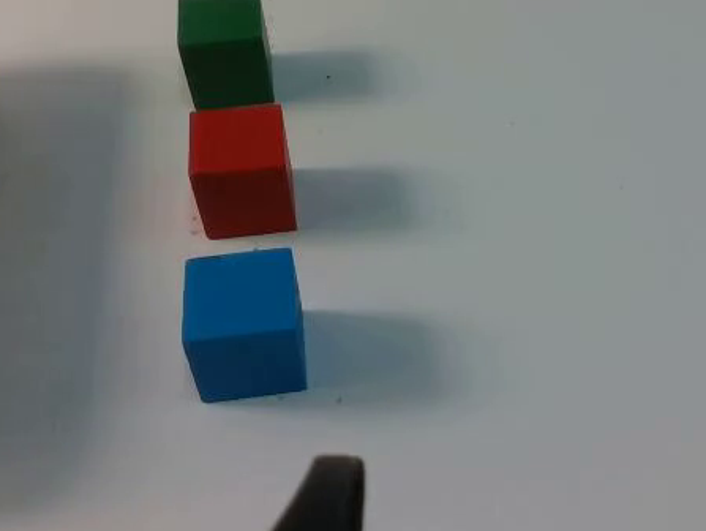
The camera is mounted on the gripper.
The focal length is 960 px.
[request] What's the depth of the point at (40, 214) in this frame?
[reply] roughly 0.543 metres
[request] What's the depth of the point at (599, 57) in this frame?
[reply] roughly 0.595 metres
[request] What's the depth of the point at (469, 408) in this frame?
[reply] roughly 0.439 metres
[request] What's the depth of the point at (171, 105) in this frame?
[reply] roughly 0.595 metres
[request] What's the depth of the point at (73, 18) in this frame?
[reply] roughly 0.659 metres
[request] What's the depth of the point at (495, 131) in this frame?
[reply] roughly 0.559 metres
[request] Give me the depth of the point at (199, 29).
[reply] roughly 0.547 metres
